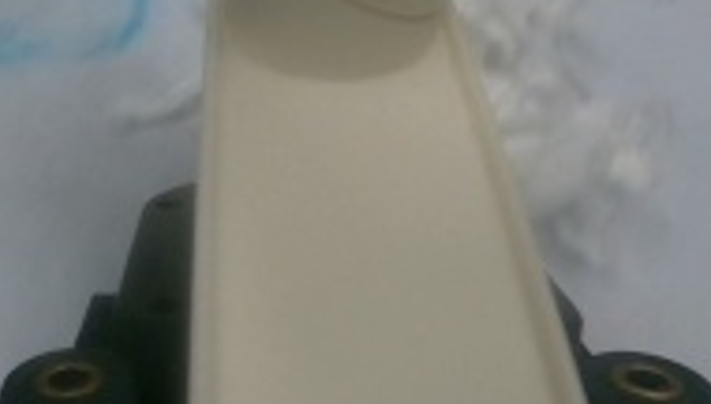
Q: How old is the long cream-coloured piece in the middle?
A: Can't tell from the photo.
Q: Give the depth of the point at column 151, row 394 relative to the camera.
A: 7.6 cm
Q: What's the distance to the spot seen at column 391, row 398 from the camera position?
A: 7.3 cm
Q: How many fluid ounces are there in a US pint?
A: There are 16 US fluid ounces in a US pint.
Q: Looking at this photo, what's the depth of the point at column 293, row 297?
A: 8.0 cm
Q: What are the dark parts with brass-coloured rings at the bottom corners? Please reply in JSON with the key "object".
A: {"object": "probably parts of the gripper, with metal-lined holes"}
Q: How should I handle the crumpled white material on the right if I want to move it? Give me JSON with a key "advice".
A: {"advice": "Pinch it gently and lift slowly, since it looks soft and may tear or snag"}
